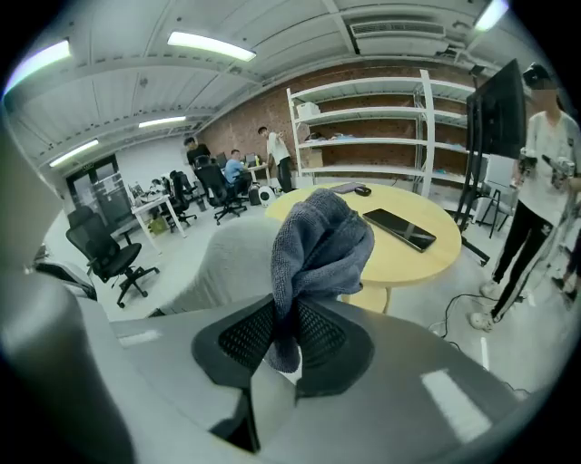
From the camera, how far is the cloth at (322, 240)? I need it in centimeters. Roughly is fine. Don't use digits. ten centimetres
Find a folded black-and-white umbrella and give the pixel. no folded black-and-white umbrella in view
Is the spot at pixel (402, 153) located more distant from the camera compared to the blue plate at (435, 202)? no blue plate in view
